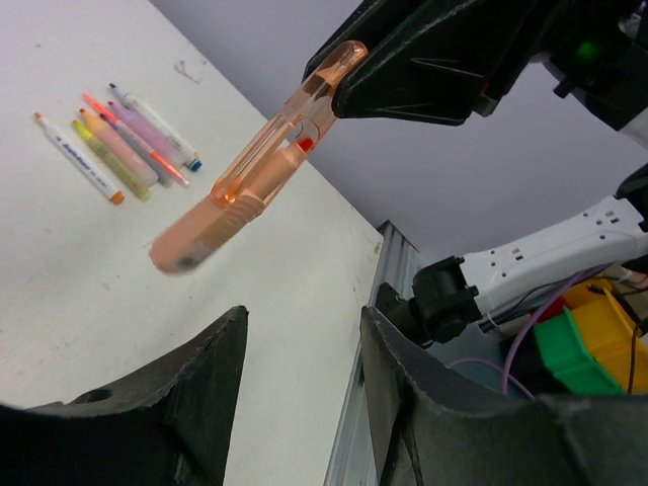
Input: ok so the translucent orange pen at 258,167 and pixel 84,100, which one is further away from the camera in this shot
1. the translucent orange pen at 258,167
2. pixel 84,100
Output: 2
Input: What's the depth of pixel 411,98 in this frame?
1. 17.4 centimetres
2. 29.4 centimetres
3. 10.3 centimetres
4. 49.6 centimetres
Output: 1
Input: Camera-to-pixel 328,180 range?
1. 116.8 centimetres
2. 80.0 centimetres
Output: 2
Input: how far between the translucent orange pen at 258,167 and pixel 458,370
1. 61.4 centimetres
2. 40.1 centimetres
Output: 1
